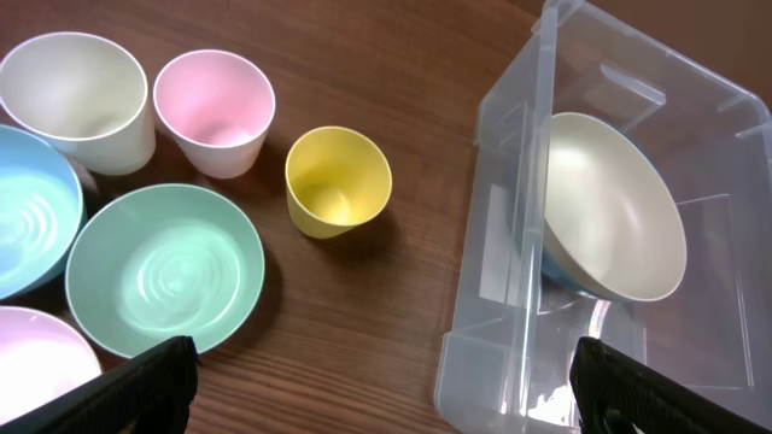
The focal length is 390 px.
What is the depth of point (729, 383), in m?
0.346
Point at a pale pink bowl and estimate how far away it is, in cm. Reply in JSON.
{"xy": [50, 362], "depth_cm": 26.0}
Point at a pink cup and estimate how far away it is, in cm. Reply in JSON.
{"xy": [212, 91], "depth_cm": 30.2}
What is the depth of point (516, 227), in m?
0.276
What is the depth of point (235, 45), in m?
0.374
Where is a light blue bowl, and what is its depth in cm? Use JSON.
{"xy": [41, 194], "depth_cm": 28.6}
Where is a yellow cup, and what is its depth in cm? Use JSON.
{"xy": [335, 169], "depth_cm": 33.5}
